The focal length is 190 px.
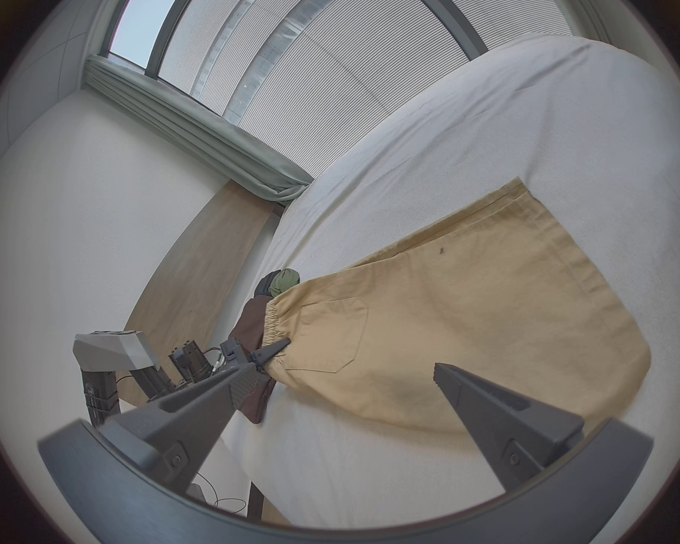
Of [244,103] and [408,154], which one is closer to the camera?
[408,154]

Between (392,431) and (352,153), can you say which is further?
(352,153)

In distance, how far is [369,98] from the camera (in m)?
0.864

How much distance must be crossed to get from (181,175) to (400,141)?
134.8 centimetres

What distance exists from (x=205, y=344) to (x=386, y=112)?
158.3 centimetres

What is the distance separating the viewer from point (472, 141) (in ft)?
0.926

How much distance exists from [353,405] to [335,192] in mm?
709

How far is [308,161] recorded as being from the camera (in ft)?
3.981

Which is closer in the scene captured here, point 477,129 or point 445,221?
point 445,221

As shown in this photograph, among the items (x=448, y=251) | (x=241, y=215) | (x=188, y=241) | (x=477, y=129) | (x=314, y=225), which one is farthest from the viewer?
(x=241, y=215)

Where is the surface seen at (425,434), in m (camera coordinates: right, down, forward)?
(0.085, 0.164, 0.148)

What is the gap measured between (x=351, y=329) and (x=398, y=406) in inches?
4.65

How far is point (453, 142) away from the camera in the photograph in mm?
324

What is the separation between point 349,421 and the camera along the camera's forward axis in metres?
0.219

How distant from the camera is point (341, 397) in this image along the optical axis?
0.208m

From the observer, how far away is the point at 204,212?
3.265 ft

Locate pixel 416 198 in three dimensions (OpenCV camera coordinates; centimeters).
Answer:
(14.4, -13.8, 33.4)

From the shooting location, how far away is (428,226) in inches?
9.85

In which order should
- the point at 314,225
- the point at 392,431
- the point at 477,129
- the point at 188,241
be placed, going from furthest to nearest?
the point at 188,241, the point at 314,225, the point at 477,129, the point at 392,431

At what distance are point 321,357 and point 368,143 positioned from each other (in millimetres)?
900

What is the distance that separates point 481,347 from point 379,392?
0.116 meters

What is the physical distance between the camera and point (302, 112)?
96.0cm

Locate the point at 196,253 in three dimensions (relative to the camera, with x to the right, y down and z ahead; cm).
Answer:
(-77.4, -9.7, 89.6)
